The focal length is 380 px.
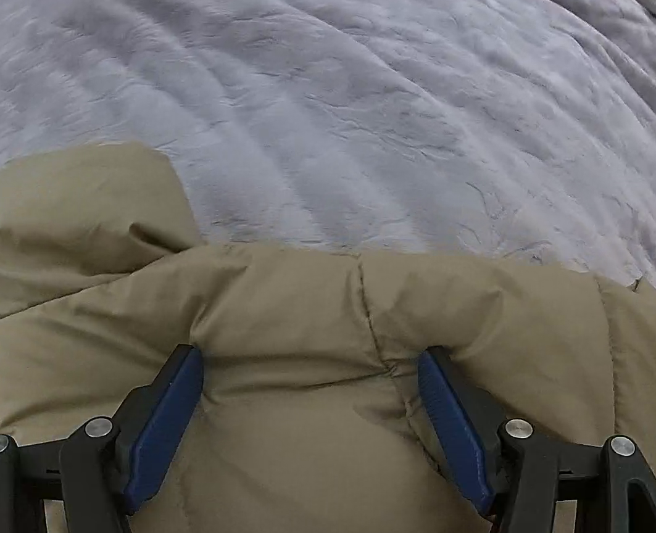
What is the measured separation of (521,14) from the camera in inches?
13.60

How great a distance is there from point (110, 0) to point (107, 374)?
14.70 inches

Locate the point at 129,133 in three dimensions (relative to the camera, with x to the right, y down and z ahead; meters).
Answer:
(-0.144, -0.096, 0.236)

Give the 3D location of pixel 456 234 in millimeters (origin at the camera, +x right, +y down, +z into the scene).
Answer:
(79, -19, 223)

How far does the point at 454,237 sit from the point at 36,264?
8.74 inches

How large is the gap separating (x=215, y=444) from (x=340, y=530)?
0.05m

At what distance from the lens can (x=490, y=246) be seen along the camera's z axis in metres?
0.22

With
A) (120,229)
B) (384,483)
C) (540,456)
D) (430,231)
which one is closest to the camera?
(540,456)

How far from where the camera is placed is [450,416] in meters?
0.09

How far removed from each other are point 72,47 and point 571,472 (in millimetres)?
448

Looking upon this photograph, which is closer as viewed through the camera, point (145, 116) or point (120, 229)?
point (120, 229)

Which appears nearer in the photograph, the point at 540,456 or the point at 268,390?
the point at 540,456

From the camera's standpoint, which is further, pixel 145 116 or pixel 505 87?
pixel 505 87

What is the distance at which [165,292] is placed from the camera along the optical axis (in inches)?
4.68

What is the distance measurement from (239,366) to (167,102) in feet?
0.73

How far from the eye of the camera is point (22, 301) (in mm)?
118

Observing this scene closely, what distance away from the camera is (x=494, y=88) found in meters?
0.28

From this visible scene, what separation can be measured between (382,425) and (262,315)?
0.176 ft

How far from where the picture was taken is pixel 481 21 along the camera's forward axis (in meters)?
0.32

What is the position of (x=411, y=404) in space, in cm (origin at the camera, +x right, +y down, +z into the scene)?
(2.8, 4.6, 11.8)

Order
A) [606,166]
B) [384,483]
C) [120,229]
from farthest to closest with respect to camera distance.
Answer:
1. [606,166]
2. [120,229]
3. [384,483]

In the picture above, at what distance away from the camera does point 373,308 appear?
0.383ft

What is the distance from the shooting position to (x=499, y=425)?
7.9 cm
